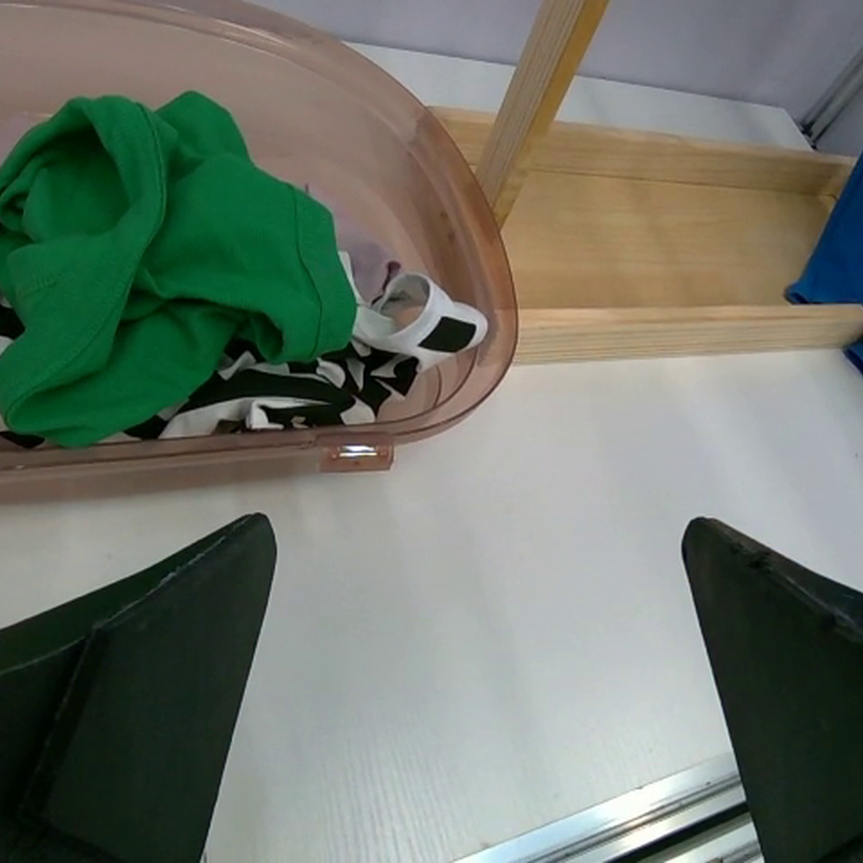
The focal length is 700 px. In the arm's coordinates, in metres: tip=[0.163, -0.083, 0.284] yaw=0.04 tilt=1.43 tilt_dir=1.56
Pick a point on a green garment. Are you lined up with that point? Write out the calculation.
Green garment: at (128, 229)
Going straight down, the gripper lands at: (313, 732)
Gap right in the image ≈ -0.125 m
Gap up in the image ≈ 0.176 m
Image right, in the arm's axes = (cos(yaw), sin(yaw)) = (cos(0.04), sin(0.04)) = (0.999, 0.040)
Image up, in the arm's axes = (-sin(yaw), cos(yaw)) = (-0.040, 0.999)
Move = gap right · image right + gap up · image up = -0.125 · (0.999, 0.040) + 0.176 · (-0.040, 0.999) = (-0.132, 0.171) m
Target = tip + move = (0.163, -0.083) + (-0.132, 0.171) = (0.031, 0.088) m
Distance to move = √((-0.132)² + 0.171²) = 0.216 m
Lined up (within 0.02 m)? 0.216 ≥ 0.02, so no
